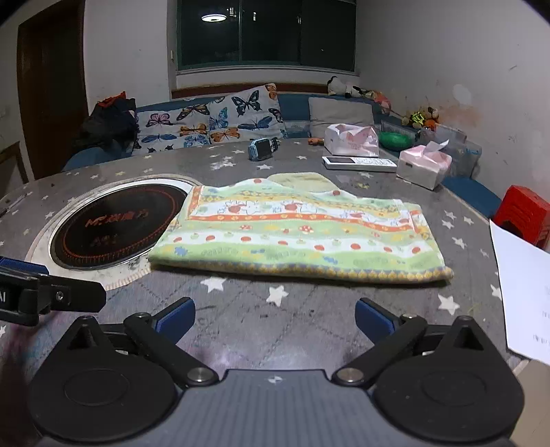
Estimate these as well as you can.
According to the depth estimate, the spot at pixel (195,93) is one hundred ninety-six centimetres from the camera.
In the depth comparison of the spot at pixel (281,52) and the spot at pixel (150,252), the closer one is the spot at pixel (150,252).
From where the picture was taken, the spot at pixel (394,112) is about two hundred four centimetres away.
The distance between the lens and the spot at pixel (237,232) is twenty-five centimetres.
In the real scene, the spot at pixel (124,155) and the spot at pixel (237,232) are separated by one hundred eighty-two centimetres, point to point.
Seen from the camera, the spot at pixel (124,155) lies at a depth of one hundred fifty-nine centimetres.
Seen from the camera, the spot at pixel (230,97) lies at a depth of one hundred seventy-four centimetres.
